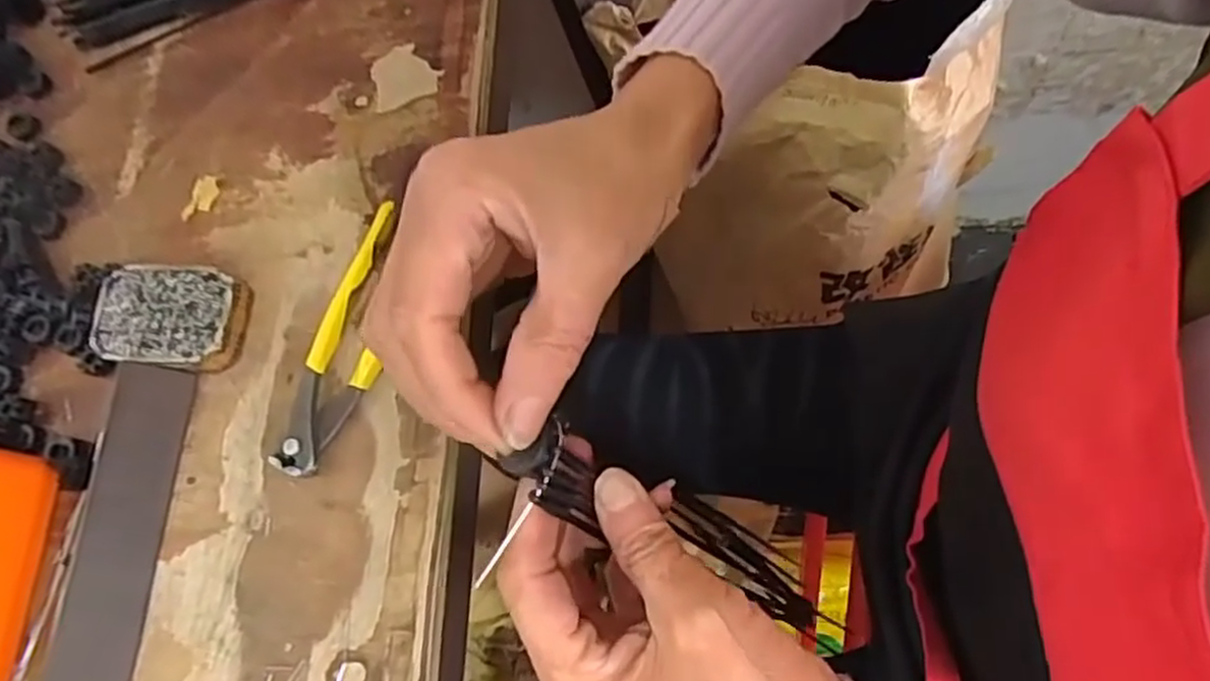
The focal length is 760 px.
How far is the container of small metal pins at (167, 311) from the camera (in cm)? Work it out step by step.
Opposite edges: (91, 318), (246, 318)
Actual size ~ 9.3 cm
Size in the image = 246 - 91 = 155 px
Distance from the camera = focal length * actual size / size in the image = 760 * 9.3 / 155 = 45.6 cm
